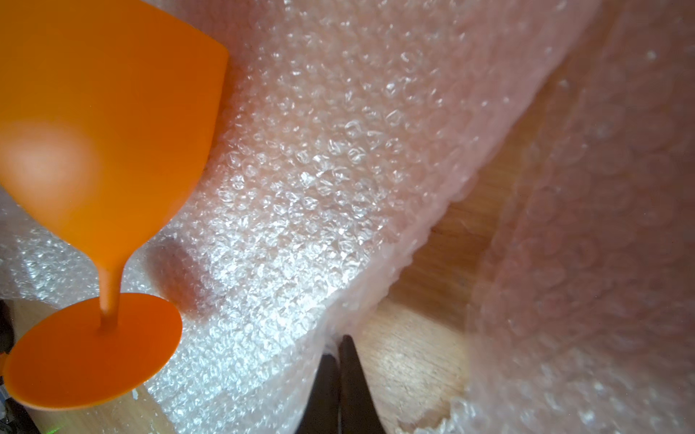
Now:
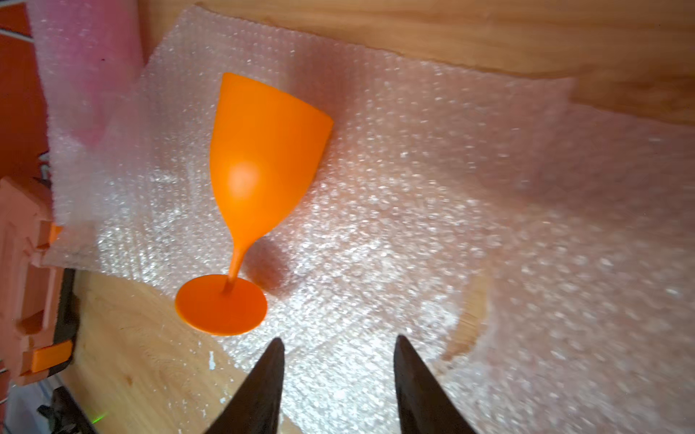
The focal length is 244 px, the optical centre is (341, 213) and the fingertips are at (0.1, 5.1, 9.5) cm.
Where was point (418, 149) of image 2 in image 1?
[373, 83]
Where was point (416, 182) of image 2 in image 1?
[372, 145]
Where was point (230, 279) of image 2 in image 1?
[106, 311]
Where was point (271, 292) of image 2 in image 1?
[189, 315]
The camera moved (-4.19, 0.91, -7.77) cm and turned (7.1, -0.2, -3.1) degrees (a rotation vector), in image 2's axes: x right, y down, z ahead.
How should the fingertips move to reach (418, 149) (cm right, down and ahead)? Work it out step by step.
Match in image 1: (373, 83)
Lens distortion: small
Without the rotation = (373, 83) rotated by (-7.1, 0.2, 3.1) degrees = (378, 121)
Disparity in x = 378 - 418 = -40 px
Pixels from centre = 378 - 341 = 37 px
Depth = (focal length * move right - pixels from centre * move ahead) / disparity = (244 * (-4.19) - 37 * (-7.77)) / (-40) = (-1022.36 - (-287.49)) / (-40) = -734.87 / (-40) = 18.4 cm
Right of the camera ≈ 5.8 cm
Down from the camera ≈ -4.5 cm
From the fingertips = (right, down, depth) - fingertips = (5.8, -4.5, 18.4) - (0.1, 5.1, 9.5) = (5.7, -9.6, 8.9) cm
If I closed now, would that point be between the fingertips? no
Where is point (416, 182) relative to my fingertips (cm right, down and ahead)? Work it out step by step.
Match in image 1: (372, 145)
Lens distortion: small
Without the rotation = (372, 145) rotated by (-7.1, 0.2, 3.1) degrees = (375, 178)
Disparity in x = 375 - 416 = -41 px
Pixels from centre = 375 - 341 = 34 px
Depth = (focal length * move right - pixels from centre * move ahead) / disparity = (244 * (-4.19) - 34 * (-7.77)) / (-41) = (-1022.36 - (-264.18)) / (-41) = -758.18 / (-41) = 18.5 cm
Right of the camera = (x - centre x) * depth / focal length = (416 - 341) * 18.5 / 244 = 5.7 cm
Down from the camera = (y - centre y) * depth / focal length = (182 - 213) * 18.5 / 244 = -2.4 cm
From the fingertips = (right, down, depth) - fingertips = (5.7, -2.4, 18.5) - (0.1, 5.1, 9.5) = (5.6, -7.5, 9.0) cm
If I closed now, would that point be between the fingertips? no
